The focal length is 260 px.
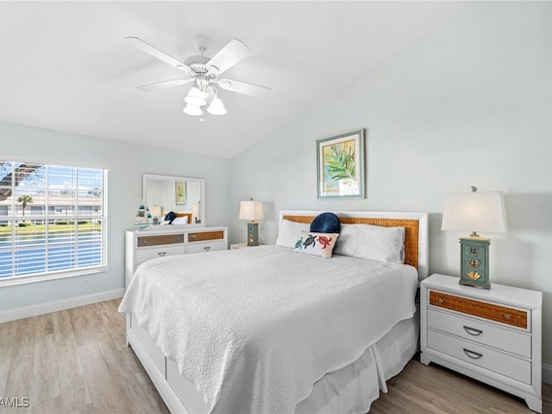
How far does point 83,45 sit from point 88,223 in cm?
229

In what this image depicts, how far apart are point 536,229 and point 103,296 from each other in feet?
15.5

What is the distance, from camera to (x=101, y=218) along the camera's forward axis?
359cm

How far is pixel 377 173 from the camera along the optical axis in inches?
117

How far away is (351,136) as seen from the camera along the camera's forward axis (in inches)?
125

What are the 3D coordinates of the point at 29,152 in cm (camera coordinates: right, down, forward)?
(-289, -65, 306)

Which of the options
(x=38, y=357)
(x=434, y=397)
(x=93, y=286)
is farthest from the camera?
(x=93, y=286)

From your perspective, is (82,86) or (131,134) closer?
(82,86)

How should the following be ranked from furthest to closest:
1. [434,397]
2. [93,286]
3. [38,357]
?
[93,286]
[38,357]
[434,397]

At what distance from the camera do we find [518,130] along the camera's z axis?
2082mm

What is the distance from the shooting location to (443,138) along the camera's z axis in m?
2.48

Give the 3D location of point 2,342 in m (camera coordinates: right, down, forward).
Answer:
(-2.59, 1.28, 2.47)

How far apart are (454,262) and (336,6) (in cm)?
241

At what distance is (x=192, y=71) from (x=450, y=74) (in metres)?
2.29

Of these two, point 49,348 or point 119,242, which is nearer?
point 49,348

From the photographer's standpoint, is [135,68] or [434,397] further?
[135,68]

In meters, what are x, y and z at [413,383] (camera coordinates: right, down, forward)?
(1.00, 1.29, 1.94)

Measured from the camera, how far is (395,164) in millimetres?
2823

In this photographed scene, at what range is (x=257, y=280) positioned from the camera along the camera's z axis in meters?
1.82

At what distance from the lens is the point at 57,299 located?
324 cm

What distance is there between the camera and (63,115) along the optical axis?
2.94m

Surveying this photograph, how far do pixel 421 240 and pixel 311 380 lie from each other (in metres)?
1.79

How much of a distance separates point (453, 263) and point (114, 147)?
430 cm
